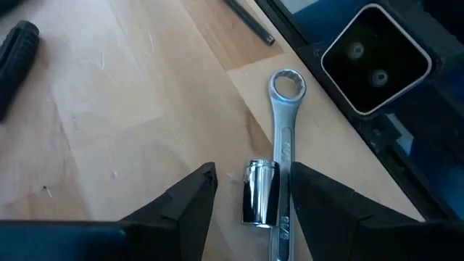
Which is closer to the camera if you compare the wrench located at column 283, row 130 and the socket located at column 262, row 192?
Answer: Looks like the socket.
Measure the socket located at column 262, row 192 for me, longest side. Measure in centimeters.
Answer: Somewhere around 2.8 cm.
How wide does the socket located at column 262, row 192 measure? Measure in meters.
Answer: Around 0.015 m, I'd say.
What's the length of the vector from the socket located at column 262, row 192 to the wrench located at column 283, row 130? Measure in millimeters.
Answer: 40 mm or so.
